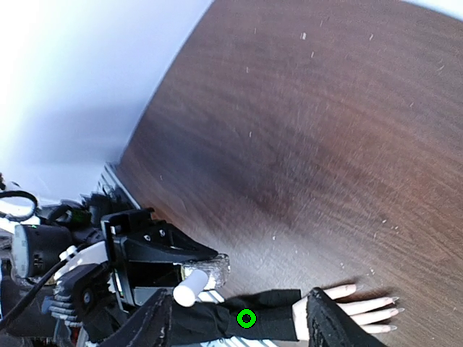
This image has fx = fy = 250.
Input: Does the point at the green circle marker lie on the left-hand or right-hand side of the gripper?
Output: right
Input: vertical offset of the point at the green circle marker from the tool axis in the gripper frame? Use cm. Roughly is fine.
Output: down 26 cm
